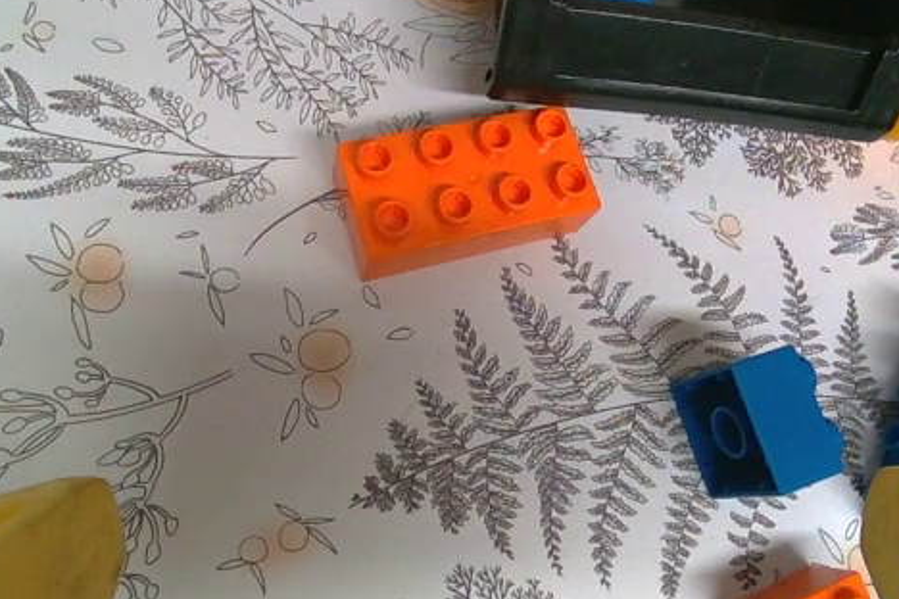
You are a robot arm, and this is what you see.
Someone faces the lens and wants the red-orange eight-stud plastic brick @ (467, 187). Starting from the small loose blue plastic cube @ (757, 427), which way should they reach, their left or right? right
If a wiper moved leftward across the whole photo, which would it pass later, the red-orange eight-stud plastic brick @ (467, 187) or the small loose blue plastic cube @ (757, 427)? the red-orange eight-stud plastic brick
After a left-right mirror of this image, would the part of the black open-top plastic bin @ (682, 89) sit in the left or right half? left
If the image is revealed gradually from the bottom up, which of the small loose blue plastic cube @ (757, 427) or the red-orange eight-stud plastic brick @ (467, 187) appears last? the red-orange eight-stud plastic brick
